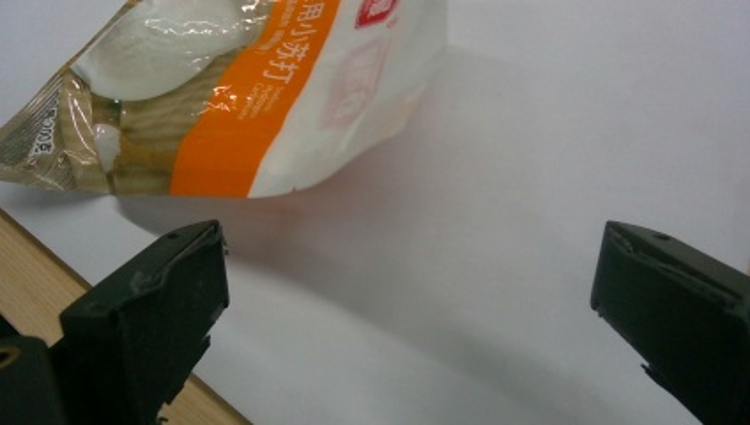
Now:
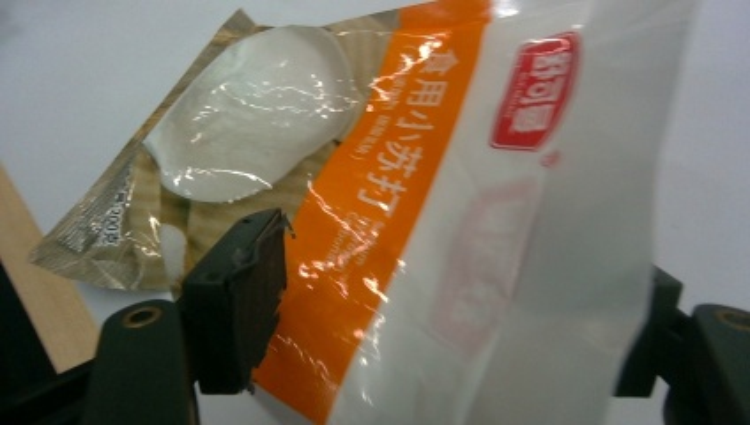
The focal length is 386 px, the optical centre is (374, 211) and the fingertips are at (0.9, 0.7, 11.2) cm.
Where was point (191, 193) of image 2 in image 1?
[121, 95]
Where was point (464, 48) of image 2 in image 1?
out of view
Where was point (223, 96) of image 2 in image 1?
[143, 28]
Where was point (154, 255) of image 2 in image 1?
[87, 163]
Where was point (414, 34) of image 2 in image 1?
out of view
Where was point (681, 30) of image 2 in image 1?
out of view
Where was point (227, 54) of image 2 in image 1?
[143, 4]
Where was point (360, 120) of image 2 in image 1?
[262, 34]
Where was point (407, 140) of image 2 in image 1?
[298, 41]
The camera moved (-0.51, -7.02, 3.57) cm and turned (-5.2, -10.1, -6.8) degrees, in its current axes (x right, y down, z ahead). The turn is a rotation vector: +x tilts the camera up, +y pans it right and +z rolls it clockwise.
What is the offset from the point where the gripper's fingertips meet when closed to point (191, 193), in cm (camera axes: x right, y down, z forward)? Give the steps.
Match in image 1: (121, 95)
Lens distortion: small
Without the rotation = (121, 95) rotated by (5.2, 10.1, 6.8) degrees = (218, 44)
Shift in y = 44 - 193 = -149 px
Pixels from centre = 44 - 211 = -167 px
Depth = (focal length * move down - pixels from centre * move ahead) / shift = (386 * (-7.02) - (-167) * 3.57) / (-149) = (-2709.72 - (-596.19)) / (-149) = -2113.53 / (-149) = 14.2 cm
Right of the camera = (x - centre x) * depth / focal length = (191 - 374) * 14.2 / 386 = -6.7 cm
Down from the camera = (y - centre y) * depth / focal length = (193 - 211) * 14.2 / 386 = -0.7 cm
Offset = (right, down, depth) - fingertips = (-6.7, -0.7, 14.2) - (0.9, 0.7, 11.2) = (-7.6, -1.4, 3.0) cm
Would closing now pinch that exact spot? no
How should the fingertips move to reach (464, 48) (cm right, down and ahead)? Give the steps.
Match in image 1: out of view, so can't triangulate
Estimated depth: about 14.2 cm
Right of the camera = (x - centre x) * depth / focal length = (464 - 374) * 14.2 / 386 = 3.3 cm
Down from the camera = (y - centre y) * depth / focal length = (48 - 211) * 14.2 / 386 = -6.0 cm
Offset = (right, down, depth) - fingertips = (3.3, -6.0, 14.2) - (0.9, 0.7, 11.2) = (2.4, -6.7, 3.0) cm
Would closing now pinch that exact spot? no
